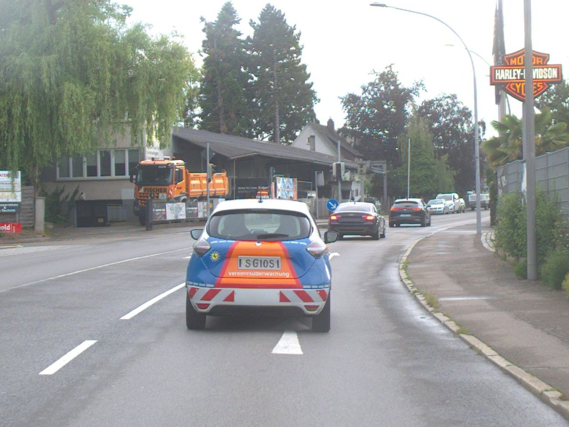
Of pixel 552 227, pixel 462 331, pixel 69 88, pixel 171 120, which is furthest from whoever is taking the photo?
pixel 171 120

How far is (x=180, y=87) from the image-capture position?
72.5m

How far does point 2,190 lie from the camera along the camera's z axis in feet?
222

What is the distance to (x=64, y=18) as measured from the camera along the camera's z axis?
70.0 m

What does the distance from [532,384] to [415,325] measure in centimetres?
577

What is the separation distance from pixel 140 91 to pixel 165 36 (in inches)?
113

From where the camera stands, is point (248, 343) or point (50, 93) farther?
point (50, 93)

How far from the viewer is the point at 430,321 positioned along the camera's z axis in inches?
752

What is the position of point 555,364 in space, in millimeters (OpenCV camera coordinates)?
(2434, 1347, 13692)

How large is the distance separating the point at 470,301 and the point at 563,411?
10.6m

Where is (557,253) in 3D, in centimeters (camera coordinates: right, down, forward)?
(471, 69, 2636)

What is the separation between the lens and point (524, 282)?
25.6 m

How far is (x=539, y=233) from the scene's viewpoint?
26867 mm

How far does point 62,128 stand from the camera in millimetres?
68363

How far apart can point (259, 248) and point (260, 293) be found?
495mm

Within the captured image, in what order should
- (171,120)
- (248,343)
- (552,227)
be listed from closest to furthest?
1. (248,343)
2. (552,227)
3. (171,120)

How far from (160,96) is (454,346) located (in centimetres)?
5735

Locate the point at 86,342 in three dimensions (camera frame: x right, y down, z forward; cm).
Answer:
(-207, 134, 1583)

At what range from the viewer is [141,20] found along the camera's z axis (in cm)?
7053

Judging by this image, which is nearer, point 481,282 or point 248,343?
point 248,343

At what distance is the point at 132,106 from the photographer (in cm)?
7175

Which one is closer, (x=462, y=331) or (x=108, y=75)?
(x=462, y=331)

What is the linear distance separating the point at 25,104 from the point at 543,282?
46674 millimetres
